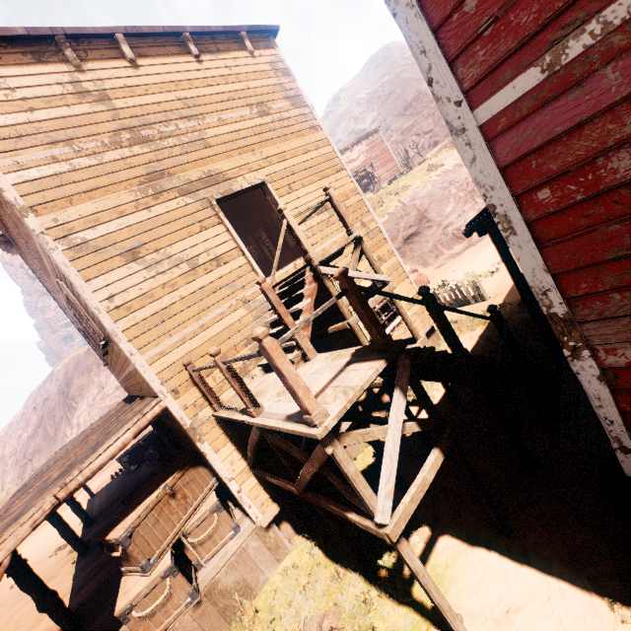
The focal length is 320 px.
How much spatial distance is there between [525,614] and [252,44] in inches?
514

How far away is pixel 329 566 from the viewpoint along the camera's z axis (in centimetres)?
577

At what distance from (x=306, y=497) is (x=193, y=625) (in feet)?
11.2

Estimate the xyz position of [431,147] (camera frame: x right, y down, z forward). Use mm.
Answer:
(18704, -27140, 50938)

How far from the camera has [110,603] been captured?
6859mm

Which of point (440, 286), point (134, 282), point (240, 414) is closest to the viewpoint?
point (240, 414)

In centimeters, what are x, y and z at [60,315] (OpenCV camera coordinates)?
(-5715, 11, 7075)

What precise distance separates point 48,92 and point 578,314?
8898 mm

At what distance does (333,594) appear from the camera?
5.28 meters

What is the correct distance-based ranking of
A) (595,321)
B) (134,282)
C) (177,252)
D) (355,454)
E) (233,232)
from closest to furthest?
(595,321) < (134,282) < (177,252) < (233,232) < (355,454)

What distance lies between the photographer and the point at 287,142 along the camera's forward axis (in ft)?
29.1

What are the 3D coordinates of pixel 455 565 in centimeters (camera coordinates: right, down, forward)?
(205, 365, 461)

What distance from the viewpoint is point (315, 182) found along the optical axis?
916 cm

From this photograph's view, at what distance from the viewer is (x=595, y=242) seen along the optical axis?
81.7 inches

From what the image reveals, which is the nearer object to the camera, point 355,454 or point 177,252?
point 177,252

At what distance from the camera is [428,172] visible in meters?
27.8

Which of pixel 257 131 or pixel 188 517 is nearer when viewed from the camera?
pixel 188 517

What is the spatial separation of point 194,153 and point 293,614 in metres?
9.29

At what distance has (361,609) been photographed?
469cm

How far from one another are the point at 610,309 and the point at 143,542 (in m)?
7.27

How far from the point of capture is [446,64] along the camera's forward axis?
2.09 metres

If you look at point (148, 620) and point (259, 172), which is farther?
point (259, 172)

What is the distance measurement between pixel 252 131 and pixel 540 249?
26.7 feet
